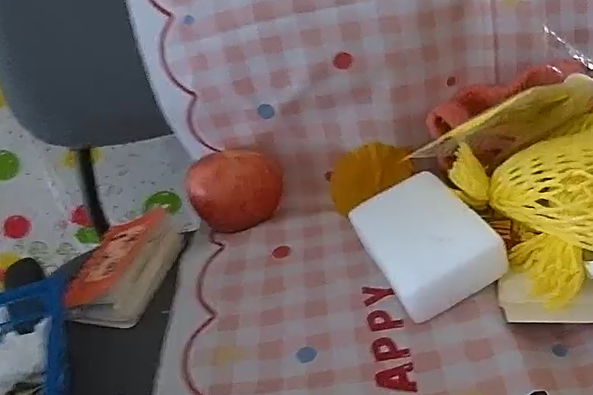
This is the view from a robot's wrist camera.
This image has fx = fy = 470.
### Judging by the image, which way, down or up, should the small book seen at 125,264 go to reach the bare grey seat seen at 111,359?
down

### in the photo, does the apple seen at 235,189 have to go down or up to get to the bare grey seat seen at 111,359?
down

### how far and which way, in camera directions (left/right, up/down, forward/back), is the red word HAPPY seen at 392,351 from the small book seen at 125,264? Report lengths in centimeters.
right by 19.0; down by 5.2; back by 6.0

### Using the apple seen at 235,189 as the anchor, say whether the red word HAPPY seen at 392,351 is right or left of it in the image.
right

### Compared with the bare grey seat seen at 111,359, is the white block seen at 426,245 down or up in the picture?
up

### Seen from the wrist camera, is moving the small book seen at 125,264 toward the white block seen at 426,245 a move to the right or to the left?
right

